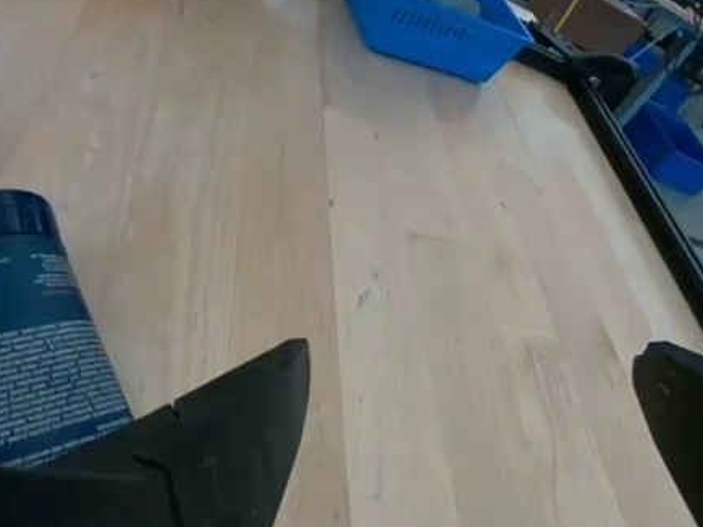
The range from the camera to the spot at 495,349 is 279 millimetres.
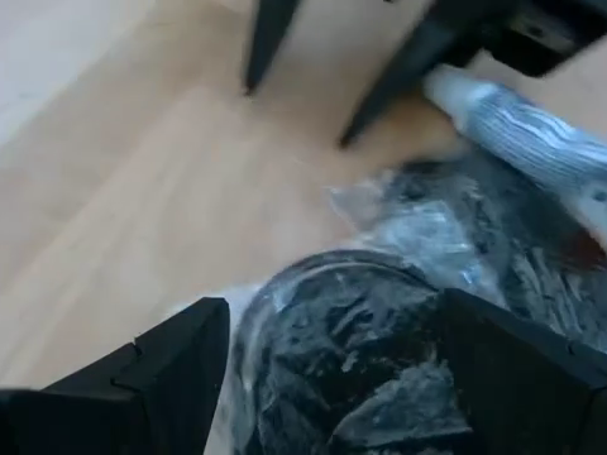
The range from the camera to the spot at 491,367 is 84 millimetres.
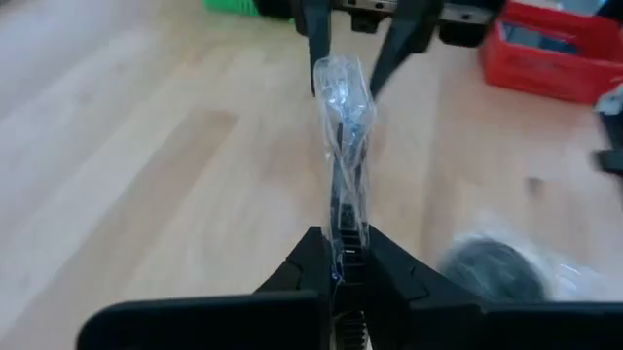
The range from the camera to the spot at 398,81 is 363 millimetres.
